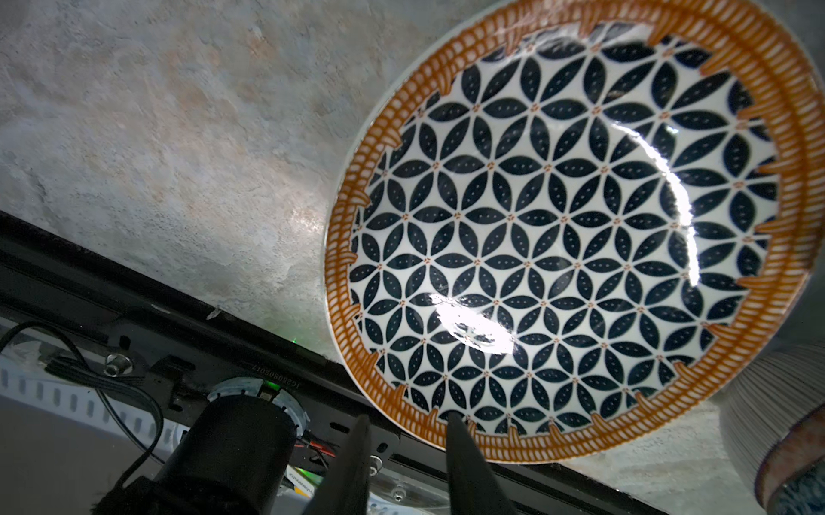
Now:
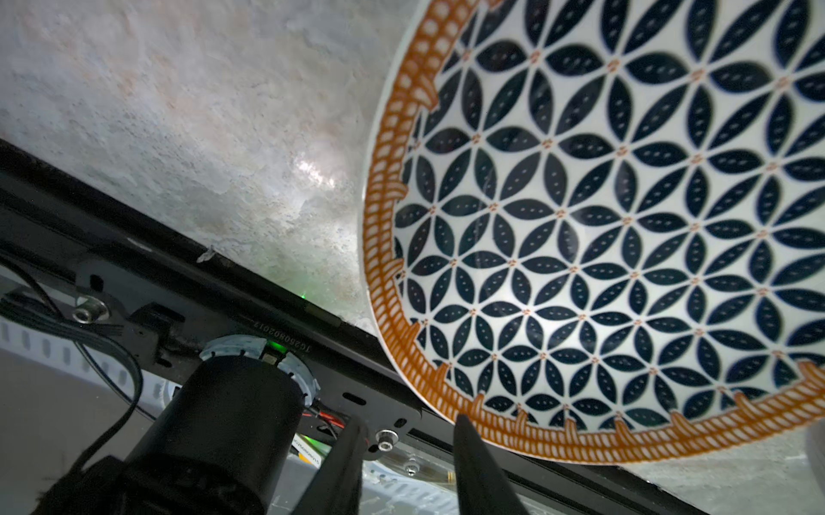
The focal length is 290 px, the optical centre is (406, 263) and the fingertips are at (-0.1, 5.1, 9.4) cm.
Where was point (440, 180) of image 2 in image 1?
[382, 246]
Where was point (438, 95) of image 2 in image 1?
[370, 197]
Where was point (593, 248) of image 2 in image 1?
[507, 285]
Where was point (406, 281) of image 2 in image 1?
[363, 320]
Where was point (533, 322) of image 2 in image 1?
[474, 347]
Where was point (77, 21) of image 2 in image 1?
[128, 158]
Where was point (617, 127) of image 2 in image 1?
[503, 202]
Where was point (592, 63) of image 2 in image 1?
[476, 165]
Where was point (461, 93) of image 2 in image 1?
[387, 193]
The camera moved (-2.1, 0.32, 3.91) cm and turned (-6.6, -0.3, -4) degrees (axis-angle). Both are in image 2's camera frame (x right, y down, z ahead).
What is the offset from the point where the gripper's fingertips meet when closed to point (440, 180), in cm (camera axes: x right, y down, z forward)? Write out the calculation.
Same point in image 1: (382, 246)
Lens distortion: small
Without the rotation = (382, 246) rotated by (6.6, 0.3, 4) degrees = (386, 211)
Shift in x = 386 - 440 = -54 px
Pixels from centre = 386 - 406 = -20 px
Depth = (focal length * move right - pixels from centre * move ahead) / shift = (290 * (-2.1) - (-20) * 3.91) / (-54) = (-609 - (-78.2)) / (-54) = -530.8 / (-54) = 9.8 cm
Right of the camera = (x - centre x) * depth / focal length = (440 - 406) * 9.8 / 290 = 1.1 cm
Down from the camera = (y - centre y) * depth / focal length = (180 - 263) * 9.8 / 290 = -2.8 cm
Offset = (right, down, depth) - fingertips = (1.1, -2.8, 9.8) - (-0.1, 5.1, 9.4) = (1.2, -7.9, 0.4) cm
Is that point where the fingertips would close? no
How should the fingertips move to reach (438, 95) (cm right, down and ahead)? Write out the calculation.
Same point in image 1: (370, 197)
Lens distortion: small, but non-square pixels can throw off triangulation
Depth by eye ~ 7.9 cm
Right of the camera ~ 0.9 cm
Down from the camera ~ -4.3 cm
Offset = (right, down, depth) - fingertips = (0.9, -4.3, 7.9) - (-0.1, 5.1, 9.4) = (1.0, -9.4, -1.5) cm
Is that point where the fingertips would close? no
